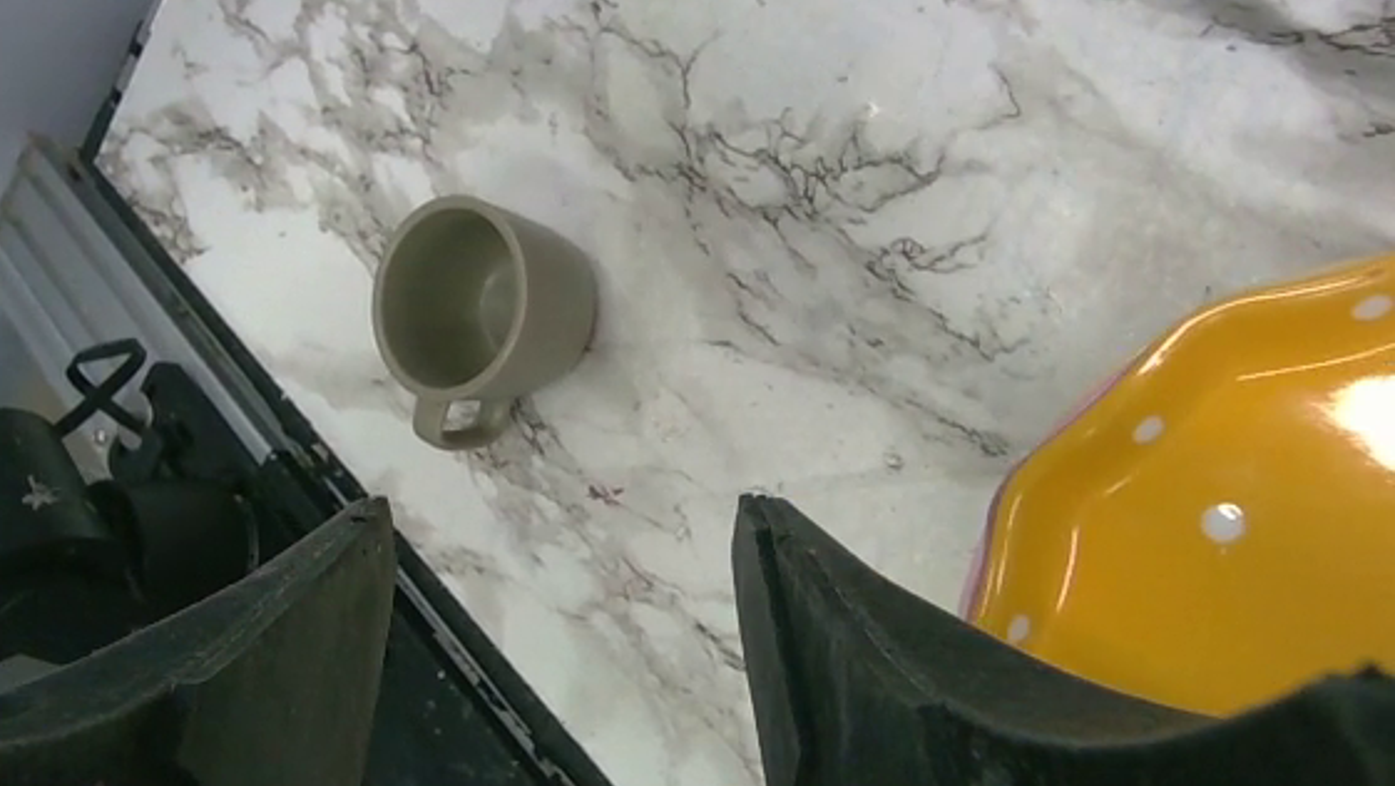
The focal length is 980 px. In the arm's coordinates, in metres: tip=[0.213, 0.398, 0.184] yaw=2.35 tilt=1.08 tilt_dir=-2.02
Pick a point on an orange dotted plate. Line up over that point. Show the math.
Orange dotted plate: at (1192, 545)
Spot straight below the gripper: (892, 508)
Gap right in the image ≈ 0.079 m
Gap up in the image ≈ -0.009 m
Image right, in the arm's axes = (cos(yaw), sin(yaw)) = (cos(2.35), sin(2.35)) = (-0.703, 0.711)
Image up, in the arm's axes = (-sin(yaw), cos(yaw)) = (-0.711, -0.703)
Move = gap right × image right + gap up × image up = 0.079 × (-0.703, 0.711) + (-0.009) × (-0.711, -0.703) = (-0.049, 0.062) m
New position = tip + move = (0.213, 0.398) + (-0.049, 0.062) = (0.164, 0.460) m
Distance to move = √((-0.049)² + 0.062²) = 0.079 m
Lined up already (within 0.02 m)? 0.079 ≥ 0.02, so no
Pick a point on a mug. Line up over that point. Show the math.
Mug: at (486, 299)
Spot straight below the gripper: (892, 508)
Gap right in the image ≈ -0.140 m
Gap up in the image ≈ 0.078 m
Image right, in the arm's axes = (cos(yaw), sin(yaw)) = (cos(2.35), sin(2.35)) = (-0.703, 0.711)
Image up, in the arm's axes = (-sin(yaw), cos(yaw)) = (-0.711, -0.703)
Move = gap right × image right + gap up × image up = -0.140 × (-0.703, 0.711) + 0.078 × (-0.711, -0.703) = (0.043, -0.154) m
New position = tip + move = (0.213, 0.398) + (0.043, -0.154) = (0.256, 0.244) m
Distance to move = √(0.043² + (-0.154)²) = 0.160 m
Lined up already (within 0.02 m)? 0.160 ≥ 0.02, so no
